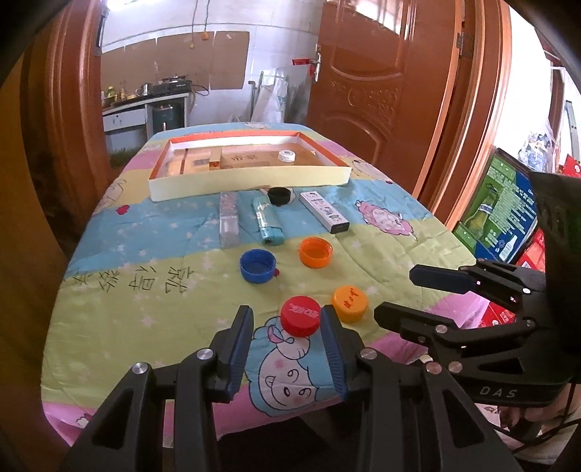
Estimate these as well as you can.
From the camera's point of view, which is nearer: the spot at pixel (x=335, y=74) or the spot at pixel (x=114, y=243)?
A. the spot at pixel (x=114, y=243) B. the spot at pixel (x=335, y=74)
A
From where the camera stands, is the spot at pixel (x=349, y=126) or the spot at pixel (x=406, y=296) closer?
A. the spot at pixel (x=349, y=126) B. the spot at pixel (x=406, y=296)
B
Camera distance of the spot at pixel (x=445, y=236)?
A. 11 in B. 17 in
A
